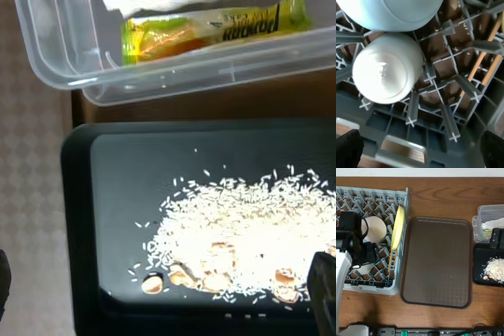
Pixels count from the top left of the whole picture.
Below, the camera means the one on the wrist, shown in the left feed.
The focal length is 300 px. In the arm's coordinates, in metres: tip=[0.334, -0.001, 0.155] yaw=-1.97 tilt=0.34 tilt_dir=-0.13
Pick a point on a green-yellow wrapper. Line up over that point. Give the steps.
Green-yellow wrapper: at (213, 22)
Spot straight below the gripper: (173, 188)
Offset right in the picture: about 0.028 m
Offset up in the picture: about 0.124 m
Picture right, in the arm's axes = (cos(yaw), sin(yaw)) = (cos(-1.97), sin(-1.97)) = (-0.389, -0.921)
Picture up, in the arm's axes = (-sin(yaw), cos(yaw)) = (0.921, -0.389)
Move = offset right * picture right + offset up * picture up = 0.028 * (-0.389, -0.921) + 0.124 * (0.921, -0.389) = (0.103, -0.074) m
New position = tip + move = (0.334, -0.001) + (0.103, -0.074) = (0.437, -0.075) m
Length of the move = sqrt(0.103^2 + (-0.074)^2) = 0.127 m
Lined up before the move (within 0.02 m)? 0.127 >= 0.02, so no
